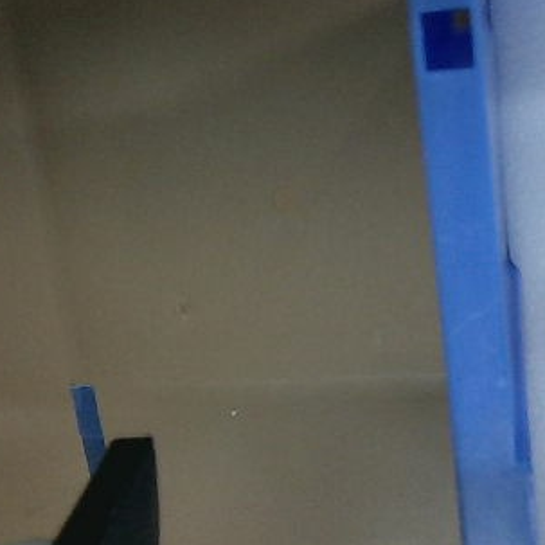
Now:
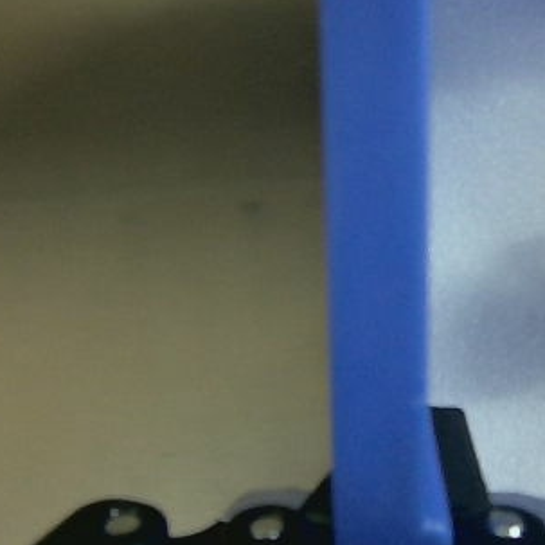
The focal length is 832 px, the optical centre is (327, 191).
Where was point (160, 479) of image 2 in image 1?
out of view
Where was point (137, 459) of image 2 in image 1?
out of view
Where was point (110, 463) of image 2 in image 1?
out of view
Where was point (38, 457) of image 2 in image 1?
out of view
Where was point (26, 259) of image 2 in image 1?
out of view
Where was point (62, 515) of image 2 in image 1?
out of view
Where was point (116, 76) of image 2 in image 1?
out of view
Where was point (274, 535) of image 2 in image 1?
on the gripper
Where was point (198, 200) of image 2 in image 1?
out of view
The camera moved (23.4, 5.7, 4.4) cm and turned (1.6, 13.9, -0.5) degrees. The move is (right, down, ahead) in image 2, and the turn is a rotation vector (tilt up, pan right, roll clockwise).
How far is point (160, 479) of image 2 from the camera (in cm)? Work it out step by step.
In image 1: out of view, so can't triangulate
Depth by eye ≈ 27.5 cm
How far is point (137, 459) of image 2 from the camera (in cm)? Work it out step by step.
In image 1: out of view, so can't triangulate
Depth by eye ≈ 27.3 cm
